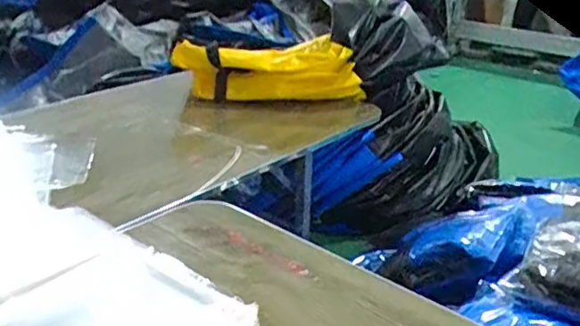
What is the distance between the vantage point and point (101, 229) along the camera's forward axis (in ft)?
2.92

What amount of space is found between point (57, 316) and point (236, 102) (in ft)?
3.24

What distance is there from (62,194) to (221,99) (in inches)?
25.04

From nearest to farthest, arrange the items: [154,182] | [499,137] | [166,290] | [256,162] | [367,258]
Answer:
[166,290] → [154,182] → [256,162] → [367,258] → [499,137]

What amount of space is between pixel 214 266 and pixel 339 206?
92.6cm

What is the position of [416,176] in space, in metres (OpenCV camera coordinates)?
(0.383, 0.042, 1.827)

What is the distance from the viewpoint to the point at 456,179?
191.1cm

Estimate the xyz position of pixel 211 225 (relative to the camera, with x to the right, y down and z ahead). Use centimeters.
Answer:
(-12.4, 10.0, 95.2)

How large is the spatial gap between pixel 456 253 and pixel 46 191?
28.54 inches

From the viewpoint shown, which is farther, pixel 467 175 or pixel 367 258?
pixel 467 175

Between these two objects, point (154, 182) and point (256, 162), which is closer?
point (154, 182)

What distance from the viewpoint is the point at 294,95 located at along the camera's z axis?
1571 millimetres

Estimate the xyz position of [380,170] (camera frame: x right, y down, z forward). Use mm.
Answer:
(265, 22, 1763)

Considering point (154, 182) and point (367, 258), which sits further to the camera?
point (367, 258)

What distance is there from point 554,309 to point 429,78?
195.8 centimetres

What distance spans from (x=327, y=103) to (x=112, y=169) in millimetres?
627

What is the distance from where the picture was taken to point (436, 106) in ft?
6.13

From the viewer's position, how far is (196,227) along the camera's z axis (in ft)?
3.10

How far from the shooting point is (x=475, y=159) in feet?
6.70

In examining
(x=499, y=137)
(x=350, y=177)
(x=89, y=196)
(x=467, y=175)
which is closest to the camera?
(x=89, y=196)

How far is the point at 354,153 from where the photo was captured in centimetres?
169.4

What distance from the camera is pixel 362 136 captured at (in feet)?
5.44

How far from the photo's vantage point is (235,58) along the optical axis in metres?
1.49
